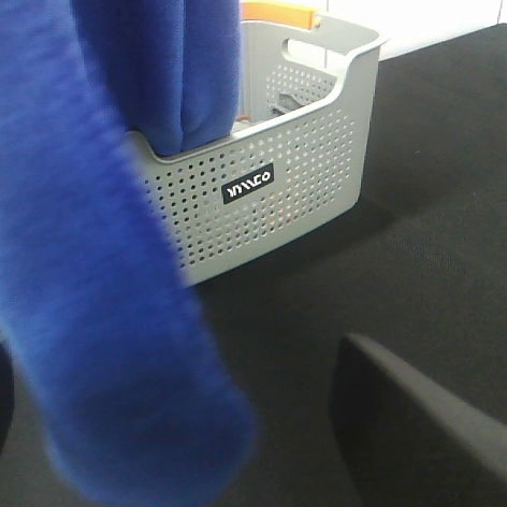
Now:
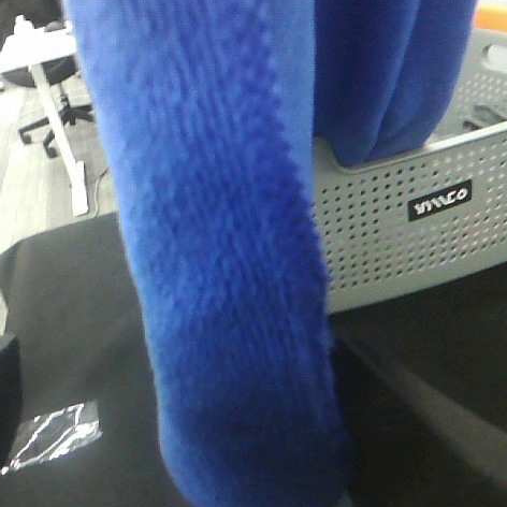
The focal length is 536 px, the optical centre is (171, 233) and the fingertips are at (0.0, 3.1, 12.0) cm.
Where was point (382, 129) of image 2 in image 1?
[184, 124]
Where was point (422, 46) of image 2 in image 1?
[199, 51]
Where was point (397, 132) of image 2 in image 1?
[200, 125]
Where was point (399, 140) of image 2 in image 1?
[203, 132]
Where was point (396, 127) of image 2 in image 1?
[197, 121]
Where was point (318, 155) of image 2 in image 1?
[136, 148]
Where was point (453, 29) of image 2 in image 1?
[223, 36]
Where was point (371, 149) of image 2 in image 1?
[181, 141]
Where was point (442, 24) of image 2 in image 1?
[211, 31]
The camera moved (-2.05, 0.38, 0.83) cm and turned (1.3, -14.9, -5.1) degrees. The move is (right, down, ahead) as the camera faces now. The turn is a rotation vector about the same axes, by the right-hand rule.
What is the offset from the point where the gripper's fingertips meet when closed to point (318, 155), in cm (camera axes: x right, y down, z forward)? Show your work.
In image 1: (136, 148)
Lens distortion: small
With the camera's turn undone = (136, 148) rotated by (-1.3, 14.9, 5.1) degrees = (284, 162)
Shift in x = 284 − 318 = -34 px
Pixels from centre = 284 − 171 = 113 px
Depth = (focal length × move right − pixels from centre × move ahead) ÷ shift = (536 × (-2.05) − 113 × 0.83) ÷ (-34) = (-1098.8 − 93.79) ÷ (-34) = -1192.59 ÷ (-34) = 35.1 cm
Right of the camera = (x − centre x) × depth ÷ focal length = (318 − 171) × 35.1 ÷ 536 = 9.6 cm
Down from the camera = (y − centre y) × depth ÷ focal length = (155 − 233) × 35.1 ÷ 536 = -5.1 cm
From the fingertips = (right, down, depth) − fingertips = (9.6, -5.1, 35.1) − (0.0, 3.1, 12.0) = (9.6, -8.2, 23.1) cm
Between the fingers? no
